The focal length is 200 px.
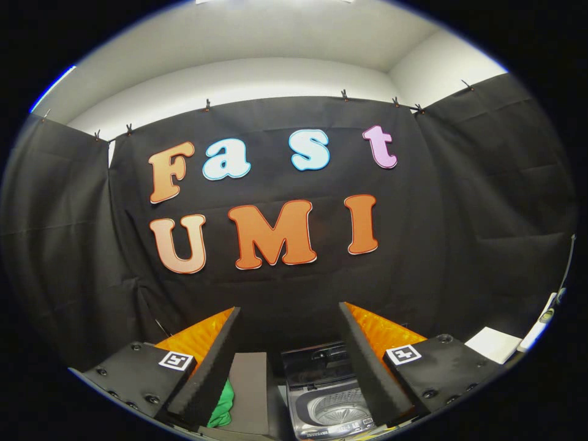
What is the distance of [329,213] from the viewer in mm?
954

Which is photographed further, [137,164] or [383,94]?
[383,94]

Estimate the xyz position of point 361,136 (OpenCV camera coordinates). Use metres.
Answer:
(0.373, -0.539, 0.983)

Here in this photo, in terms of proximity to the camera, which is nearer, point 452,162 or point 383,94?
point 452,162

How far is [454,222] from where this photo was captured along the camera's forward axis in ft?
2.952

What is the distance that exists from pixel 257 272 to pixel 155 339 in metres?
0.859

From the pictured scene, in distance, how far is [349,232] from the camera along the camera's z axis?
3.139 feet

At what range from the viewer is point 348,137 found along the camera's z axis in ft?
3.212

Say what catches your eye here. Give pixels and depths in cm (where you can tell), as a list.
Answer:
- small washing machine [329,397]
- white sheet [494,343]
- grey box [251,391]
- black cloth wall [283,293]: 93.1 cm

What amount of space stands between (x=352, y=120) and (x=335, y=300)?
1132 mm

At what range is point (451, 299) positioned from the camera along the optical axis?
0.887 metres

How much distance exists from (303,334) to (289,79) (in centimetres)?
177.8

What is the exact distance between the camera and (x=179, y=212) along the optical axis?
35.98 inches

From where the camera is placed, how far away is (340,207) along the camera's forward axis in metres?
0.958

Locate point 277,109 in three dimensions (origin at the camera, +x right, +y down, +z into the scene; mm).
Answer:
(-86, -718, 971)

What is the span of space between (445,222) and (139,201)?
1804 millimetres

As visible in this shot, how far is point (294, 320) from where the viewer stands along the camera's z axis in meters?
0.926

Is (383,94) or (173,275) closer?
(173,275)
